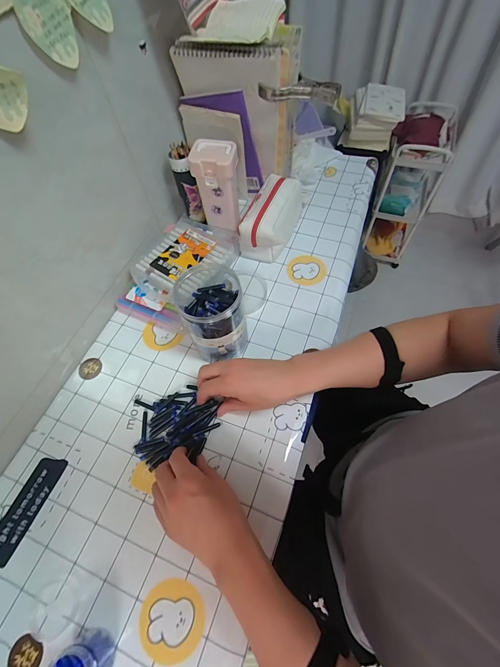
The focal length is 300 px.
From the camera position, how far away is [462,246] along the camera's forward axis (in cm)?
167.9

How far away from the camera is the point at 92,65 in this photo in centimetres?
40.1

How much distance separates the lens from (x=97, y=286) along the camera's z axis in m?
0.552

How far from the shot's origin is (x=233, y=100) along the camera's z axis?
0.559m

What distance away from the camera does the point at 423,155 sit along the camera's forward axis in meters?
1.165

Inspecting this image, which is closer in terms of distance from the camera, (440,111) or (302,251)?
(302,251)

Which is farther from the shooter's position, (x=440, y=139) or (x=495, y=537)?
(x=440, y=139)

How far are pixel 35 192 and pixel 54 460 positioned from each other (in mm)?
390

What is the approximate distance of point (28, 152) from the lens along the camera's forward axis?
1.198ft

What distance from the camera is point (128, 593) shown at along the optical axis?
37.4 centimetres

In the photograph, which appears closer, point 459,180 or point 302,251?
point 302,251

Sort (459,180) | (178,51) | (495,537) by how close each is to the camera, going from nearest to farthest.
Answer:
1. (495,537)
2. (178,51)
3. (459,180)

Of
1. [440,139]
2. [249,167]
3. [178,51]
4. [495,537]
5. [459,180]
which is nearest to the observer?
[495,537]

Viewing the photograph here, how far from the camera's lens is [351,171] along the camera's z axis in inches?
31.16

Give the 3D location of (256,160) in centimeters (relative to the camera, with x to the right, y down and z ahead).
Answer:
(1.4, -37.9, 64.6)

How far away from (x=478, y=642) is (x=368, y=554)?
0.531 feet

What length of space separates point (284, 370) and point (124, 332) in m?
0.332

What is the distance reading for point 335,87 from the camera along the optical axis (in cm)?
51.9

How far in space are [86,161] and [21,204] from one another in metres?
0.134

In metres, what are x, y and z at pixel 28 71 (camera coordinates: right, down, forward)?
(-0.253, -0.300, 0.338)

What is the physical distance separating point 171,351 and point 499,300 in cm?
196.3

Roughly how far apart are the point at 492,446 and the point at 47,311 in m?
0.582

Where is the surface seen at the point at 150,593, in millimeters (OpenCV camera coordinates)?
(-126, 328, 373)
